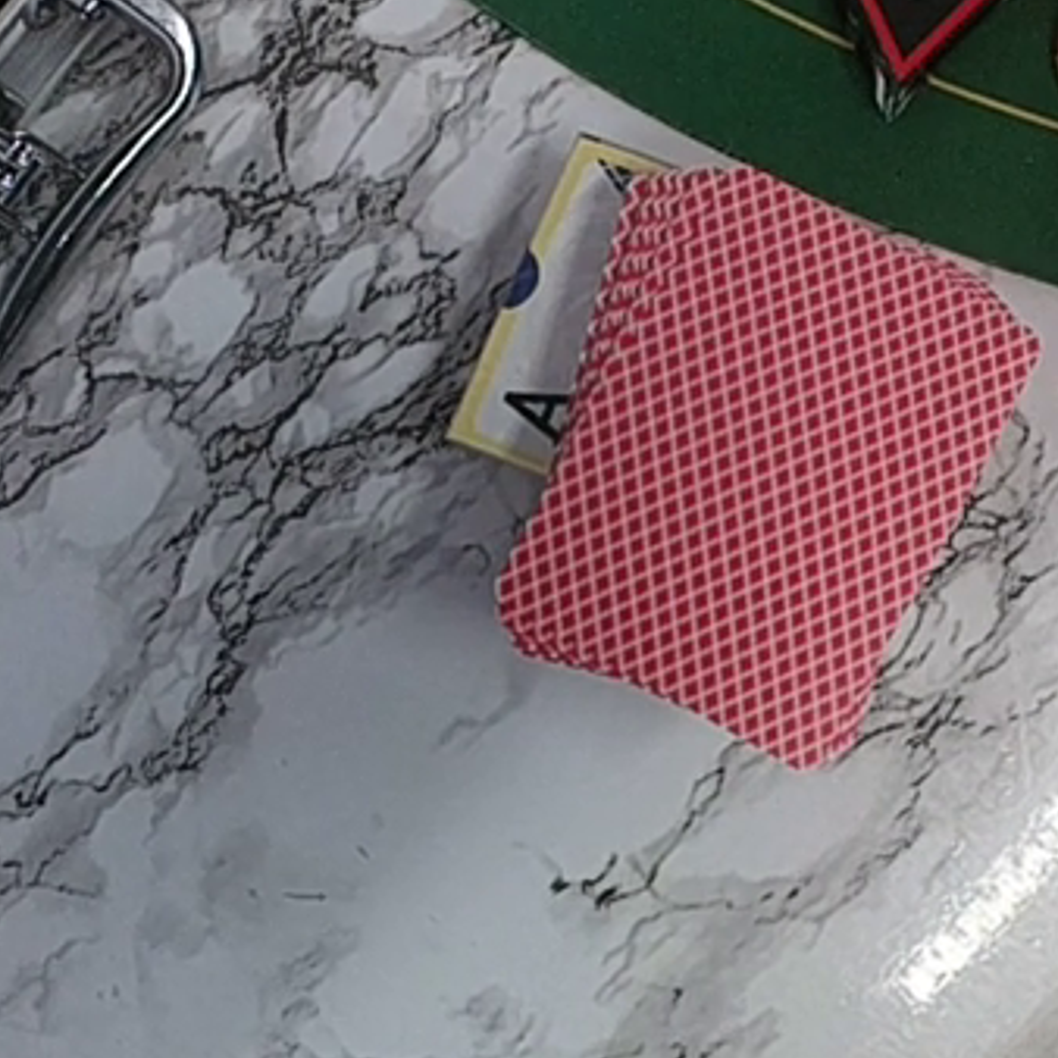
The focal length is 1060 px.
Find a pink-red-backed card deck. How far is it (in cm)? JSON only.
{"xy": [802, 380], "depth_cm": 17.0}
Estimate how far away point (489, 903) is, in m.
0.220
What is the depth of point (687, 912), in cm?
21.7
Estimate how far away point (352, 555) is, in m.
0.214
